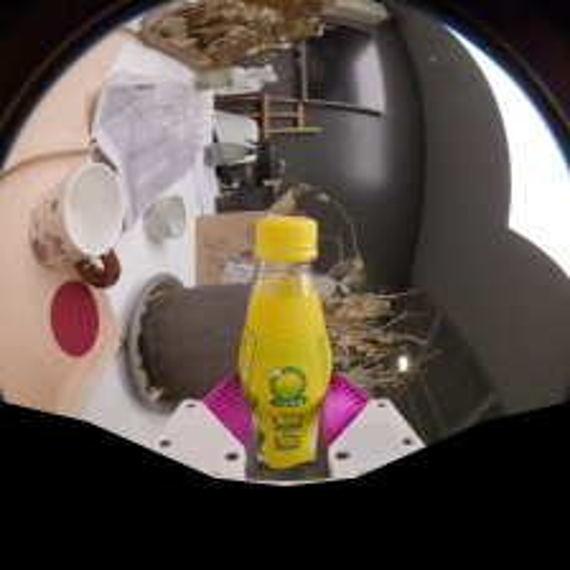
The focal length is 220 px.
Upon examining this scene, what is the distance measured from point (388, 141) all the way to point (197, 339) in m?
2.628

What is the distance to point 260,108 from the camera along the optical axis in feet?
5.612

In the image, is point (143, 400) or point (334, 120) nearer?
point (143, 400)

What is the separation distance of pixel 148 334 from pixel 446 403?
269.5 centimetres

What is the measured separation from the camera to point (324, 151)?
1.974 metres

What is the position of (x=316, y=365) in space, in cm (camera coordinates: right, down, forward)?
(1.6, 4.0, 10.6)

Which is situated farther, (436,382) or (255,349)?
(436,382)

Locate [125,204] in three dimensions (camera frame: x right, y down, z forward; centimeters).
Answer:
(-22.6, -11.3, 23.9)

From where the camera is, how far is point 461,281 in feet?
5.436

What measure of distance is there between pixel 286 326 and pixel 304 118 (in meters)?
2.401

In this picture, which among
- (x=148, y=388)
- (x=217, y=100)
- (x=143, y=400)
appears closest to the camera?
(x=143, y=400)

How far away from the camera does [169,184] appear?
38.3 cm

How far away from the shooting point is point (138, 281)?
0.330 metres

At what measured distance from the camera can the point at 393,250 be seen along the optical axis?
2.553 metres

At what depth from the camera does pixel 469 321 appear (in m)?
1.505

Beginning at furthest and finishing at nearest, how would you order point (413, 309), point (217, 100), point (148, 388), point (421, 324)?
point (413, 309)
point (421, 324)
point (217, 100)
point (148, 388)

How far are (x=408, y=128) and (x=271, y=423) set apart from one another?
2.900 m

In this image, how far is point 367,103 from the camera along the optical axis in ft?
5.226

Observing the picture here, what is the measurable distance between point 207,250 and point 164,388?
395 mm

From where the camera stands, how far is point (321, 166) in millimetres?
2055

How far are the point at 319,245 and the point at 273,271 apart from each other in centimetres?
247.8

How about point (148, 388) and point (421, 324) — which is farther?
point (421, 324)

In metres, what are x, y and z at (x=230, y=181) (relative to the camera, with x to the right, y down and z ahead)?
(-0.367, -0.683, 1.345)
